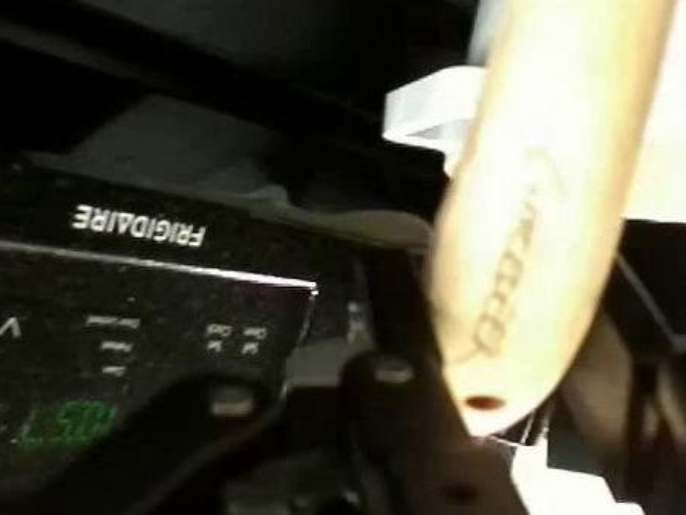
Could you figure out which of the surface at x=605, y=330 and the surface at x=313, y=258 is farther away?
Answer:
My answer is the surface at x=313, y=258.
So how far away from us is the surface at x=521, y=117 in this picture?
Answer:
Approximately 14.4 cm.
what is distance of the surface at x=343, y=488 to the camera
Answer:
Somewhere near 12.2 cm.
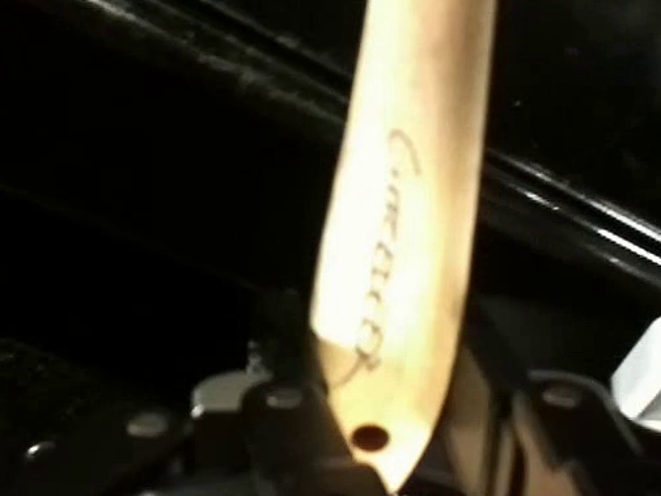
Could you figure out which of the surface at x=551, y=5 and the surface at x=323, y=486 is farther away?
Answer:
My answer is the surface at x=551, y=5.
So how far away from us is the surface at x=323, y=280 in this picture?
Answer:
Approximately 15.5 cm.
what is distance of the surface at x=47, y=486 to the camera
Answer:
Somewhere near 10.3 cm.
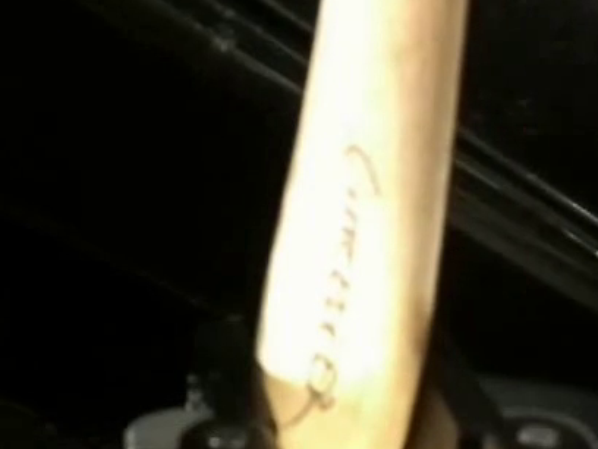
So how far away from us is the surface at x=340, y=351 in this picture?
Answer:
Approximately 15.3 cm.
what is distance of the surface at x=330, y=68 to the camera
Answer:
Somewhere near 15.7 cm.
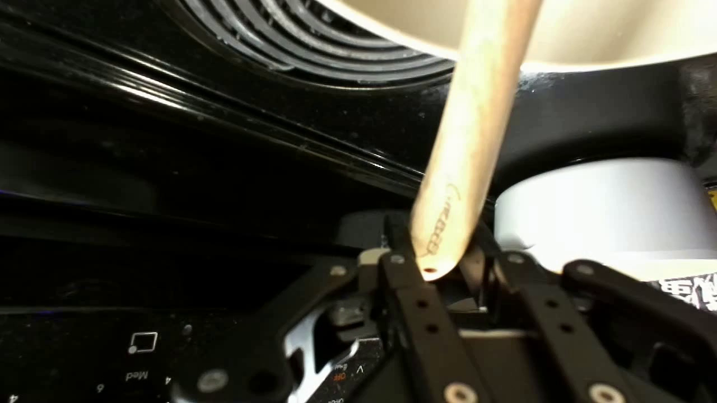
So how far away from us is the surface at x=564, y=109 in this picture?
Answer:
Approximately 34.7 cm.
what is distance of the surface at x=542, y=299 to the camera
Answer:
Somewhere near 9.9 cm.
